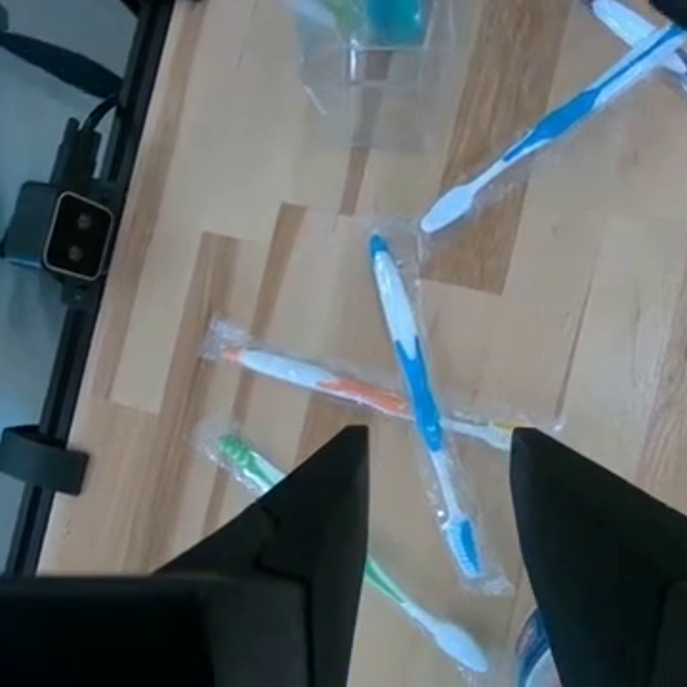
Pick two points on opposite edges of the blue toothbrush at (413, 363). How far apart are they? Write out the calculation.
Physical span ≈ 18.8 cm
Edges: (379, 237), (471, 578)
Span in the image = sqrt((471 - 379)^2 + (578 - 237)^2) = 353 px
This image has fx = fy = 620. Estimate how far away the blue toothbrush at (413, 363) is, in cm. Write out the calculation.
Depth = focal length * physical span / span in the image = 620 * 18.8 / 353 = 33.0 cm
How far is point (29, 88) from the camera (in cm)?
66.1
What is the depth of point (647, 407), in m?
0.317
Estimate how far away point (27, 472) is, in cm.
36.4
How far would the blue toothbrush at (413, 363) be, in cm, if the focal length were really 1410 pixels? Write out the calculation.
Depth = focal length * physical span / span in the image = 1410 * 18.8 / 353 = 75.1 cm
